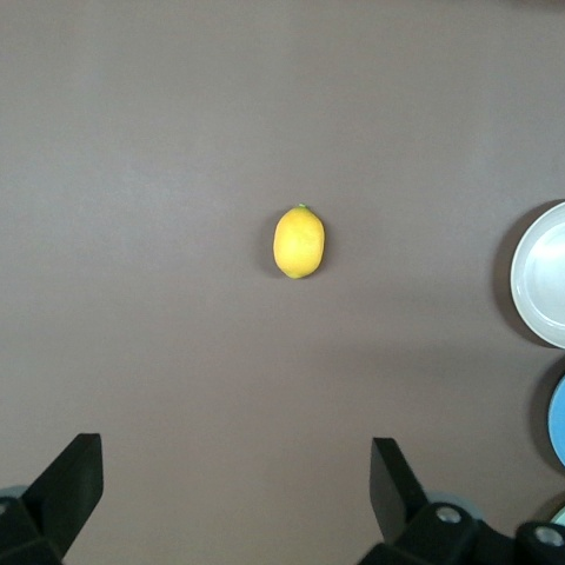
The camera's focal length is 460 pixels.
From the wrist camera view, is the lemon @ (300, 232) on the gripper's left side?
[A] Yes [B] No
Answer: [B]
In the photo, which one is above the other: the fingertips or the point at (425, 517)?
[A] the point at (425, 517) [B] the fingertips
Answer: [B]
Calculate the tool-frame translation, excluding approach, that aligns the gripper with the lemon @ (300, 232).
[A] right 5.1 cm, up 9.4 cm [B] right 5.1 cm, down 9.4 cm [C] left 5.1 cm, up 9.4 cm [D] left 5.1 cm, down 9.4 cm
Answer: [A]
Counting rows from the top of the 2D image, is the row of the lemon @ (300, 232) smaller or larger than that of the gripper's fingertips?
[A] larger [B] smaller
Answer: [B]
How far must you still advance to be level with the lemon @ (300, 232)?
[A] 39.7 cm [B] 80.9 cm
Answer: [A]
